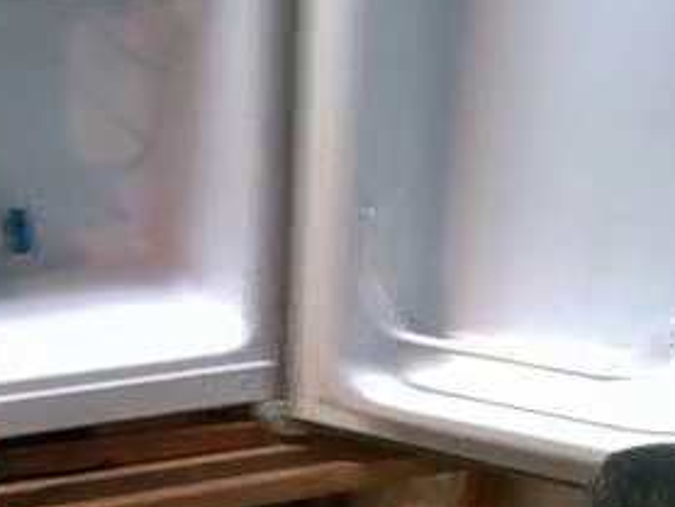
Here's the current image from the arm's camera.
Q1. Checking: how far is the spot at pixel x=339, y=257 from my camera right now? I need it in inches. Number only.
A1. 16.5

Q2. How far apart are the spot at pixel x=374, y=98 and the spot at pixel x=113, y=262 in real space, point to point? I need it in inches. Number only.
A2. 13.5

Q3. What's the 3D distance the spot at pixel x=169, y=64 to the spot at pixel x=539, y=108? I need it in inches. Number only.
A3. 11.1

Q4. What depth does the camera see the spot at pixel x=515, y=349 at? I need it in inches. Number only.
A4. 18.0

Q5. Please tell me the depth of the spot at pixel x=374, y=98 as seen from the camera. I need it in inches. Number only.
A5. 15.9

Q6. What's farther from the viewpoint: the spot at pixel x=668, y=454 or the spot at pixel x=539, y=108?
A6. spot at pixel x=539, y=108

